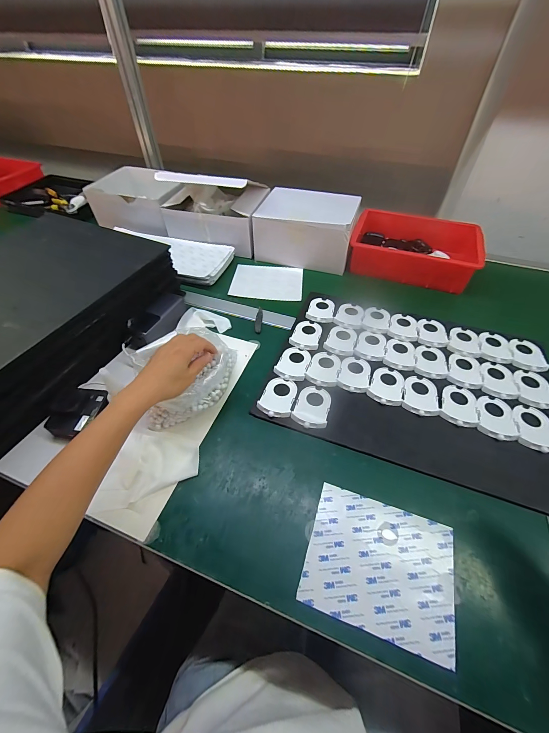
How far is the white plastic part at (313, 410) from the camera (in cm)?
51.0
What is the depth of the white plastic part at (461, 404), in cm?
50.9
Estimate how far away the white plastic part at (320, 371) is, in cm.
56.3
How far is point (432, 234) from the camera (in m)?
0.729
